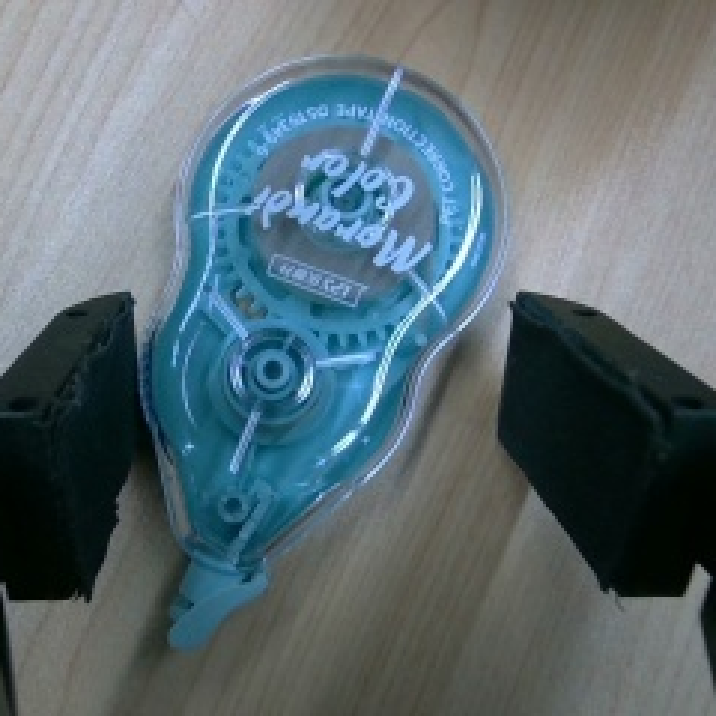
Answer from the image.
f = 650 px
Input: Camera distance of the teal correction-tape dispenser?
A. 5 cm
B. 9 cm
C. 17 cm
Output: B
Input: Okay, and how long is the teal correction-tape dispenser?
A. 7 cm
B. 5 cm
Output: A
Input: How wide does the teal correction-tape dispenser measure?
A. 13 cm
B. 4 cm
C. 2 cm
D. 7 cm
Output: B
